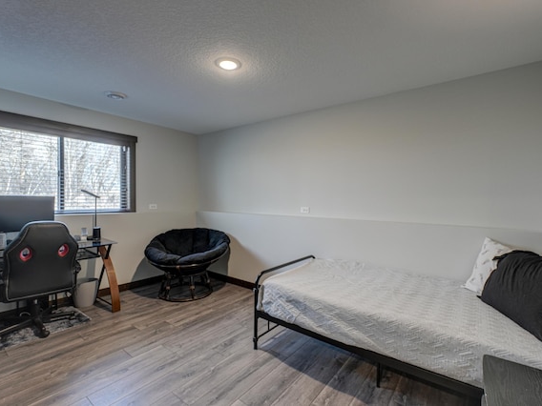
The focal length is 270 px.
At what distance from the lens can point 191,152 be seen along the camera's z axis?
16.1 ft

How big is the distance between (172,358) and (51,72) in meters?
2.81

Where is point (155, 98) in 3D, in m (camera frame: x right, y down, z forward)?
(-1.34, -1.22, 3.14)

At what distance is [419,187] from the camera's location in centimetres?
272

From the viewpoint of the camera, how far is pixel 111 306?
3.38 m

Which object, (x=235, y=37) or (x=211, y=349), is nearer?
(x=235, y=37)

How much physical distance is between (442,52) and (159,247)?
4017mm

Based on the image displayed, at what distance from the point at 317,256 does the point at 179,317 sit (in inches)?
69.4

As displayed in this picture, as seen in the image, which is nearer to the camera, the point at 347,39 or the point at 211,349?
the point at 347,39

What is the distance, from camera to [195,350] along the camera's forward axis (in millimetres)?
2421

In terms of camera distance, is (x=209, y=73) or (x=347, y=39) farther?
(x=209, y=73)

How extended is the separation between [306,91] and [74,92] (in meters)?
2.56

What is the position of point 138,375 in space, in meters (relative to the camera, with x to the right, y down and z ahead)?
(-1.02, 1.33, 2.09)

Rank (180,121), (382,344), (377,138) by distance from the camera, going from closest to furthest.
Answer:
(382,344)
(377,138)
(180,121)

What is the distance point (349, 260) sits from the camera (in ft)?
10.1

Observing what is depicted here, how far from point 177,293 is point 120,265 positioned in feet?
3.02

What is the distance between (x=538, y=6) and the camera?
5.03 ft

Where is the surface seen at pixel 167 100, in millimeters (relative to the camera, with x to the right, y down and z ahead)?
(-1221, -1217, 3193)

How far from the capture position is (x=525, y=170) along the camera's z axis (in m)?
2.20

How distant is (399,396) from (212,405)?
128 cm

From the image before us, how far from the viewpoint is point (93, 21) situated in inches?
70.3

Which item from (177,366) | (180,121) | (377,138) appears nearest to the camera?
(177,366)

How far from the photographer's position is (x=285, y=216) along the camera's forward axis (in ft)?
12.0
